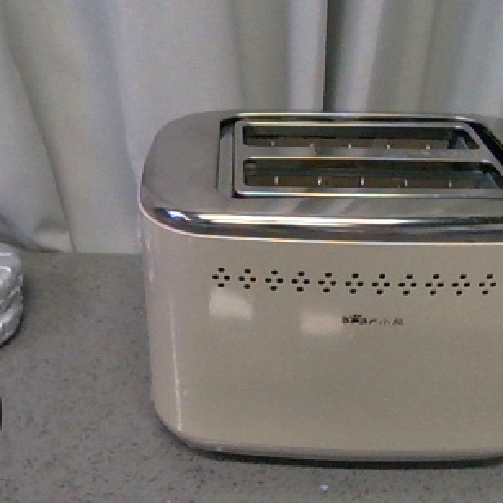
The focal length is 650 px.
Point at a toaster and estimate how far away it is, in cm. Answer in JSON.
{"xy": [369, 278], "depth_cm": 32.4}
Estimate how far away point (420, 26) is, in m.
0.53
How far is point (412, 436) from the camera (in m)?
0.38
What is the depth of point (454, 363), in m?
0.35
